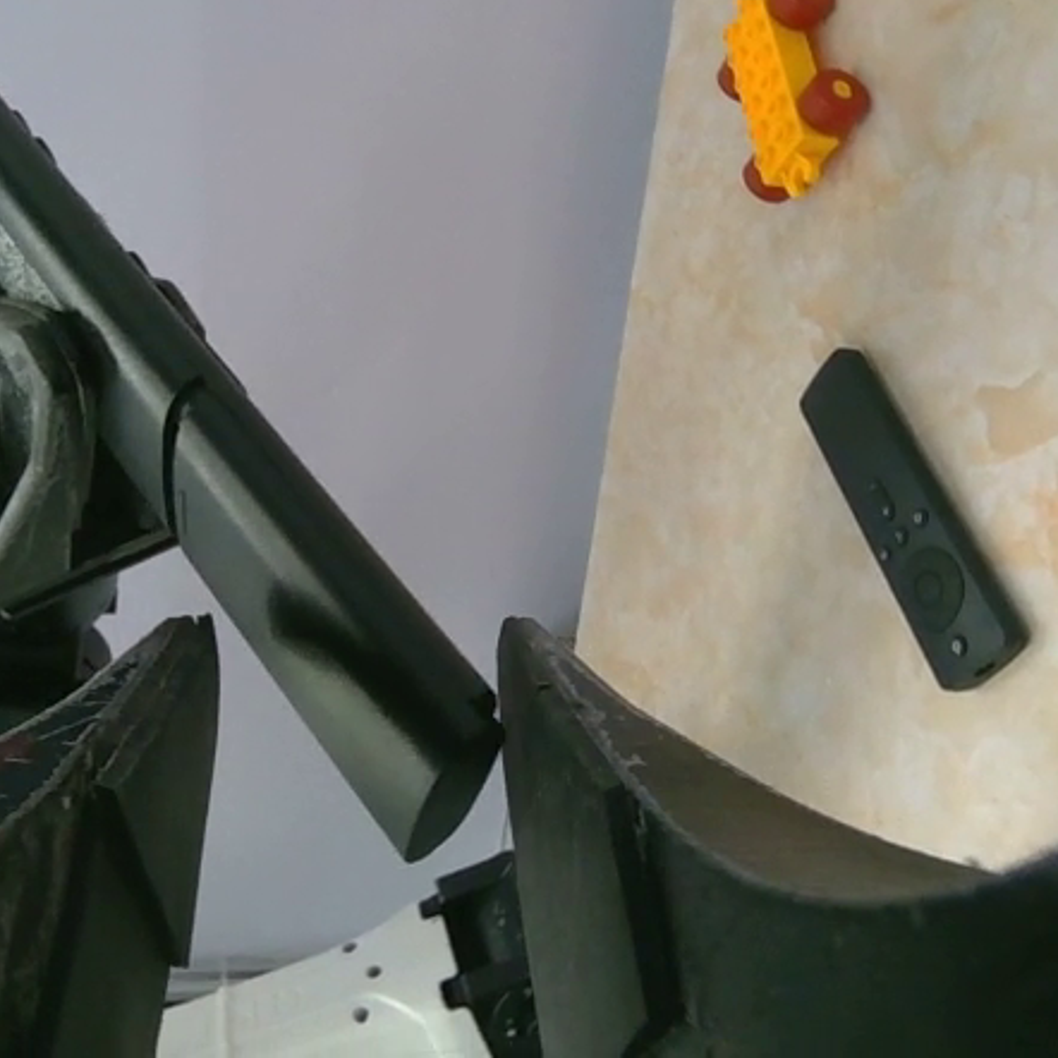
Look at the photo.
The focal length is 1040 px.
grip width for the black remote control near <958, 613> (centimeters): 3.5
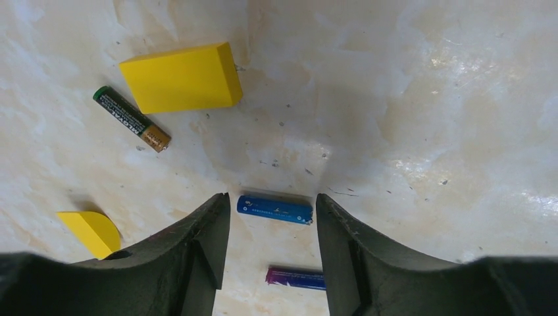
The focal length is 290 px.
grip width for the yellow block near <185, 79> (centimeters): 2.5
